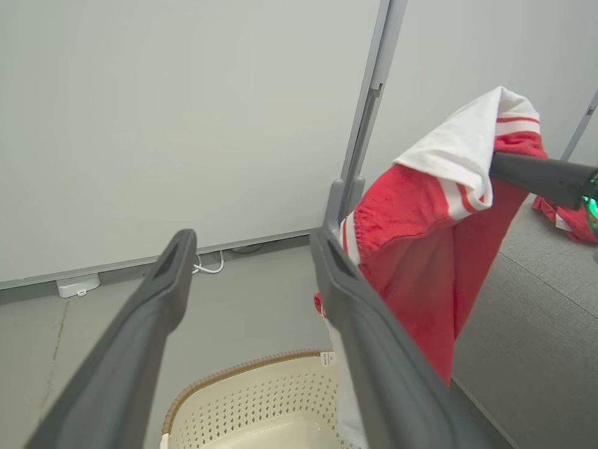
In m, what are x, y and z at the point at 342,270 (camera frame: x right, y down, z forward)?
(0.011, 0.012, 0.083)

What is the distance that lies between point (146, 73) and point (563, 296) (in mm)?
752

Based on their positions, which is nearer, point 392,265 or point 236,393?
point 392,265

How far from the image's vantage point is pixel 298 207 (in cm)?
91.4

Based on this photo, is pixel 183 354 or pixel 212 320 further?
pixel 212 320

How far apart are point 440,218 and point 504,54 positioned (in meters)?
1.09

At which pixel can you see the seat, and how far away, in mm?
(550, 323), 420 mm

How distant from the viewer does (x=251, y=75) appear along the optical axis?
2.117 feet

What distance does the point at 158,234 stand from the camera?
73.3 centimetres

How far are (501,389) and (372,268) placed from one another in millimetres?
409

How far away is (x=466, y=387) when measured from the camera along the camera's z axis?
526 millimetres

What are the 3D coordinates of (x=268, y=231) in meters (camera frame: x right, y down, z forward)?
(-0.091, 0.021, 0.904)

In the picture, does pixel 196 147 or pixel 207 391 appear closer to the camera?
pixel 207 391

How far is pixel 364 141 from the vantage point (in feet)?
2.95

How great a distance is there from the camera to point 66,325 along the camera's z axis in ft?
2.08

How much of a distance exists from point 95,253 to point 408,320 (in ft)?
2.35

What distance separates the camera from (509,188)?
0.21 metres

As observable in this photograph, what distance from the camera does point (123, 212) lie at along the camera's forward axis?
0.66 meters
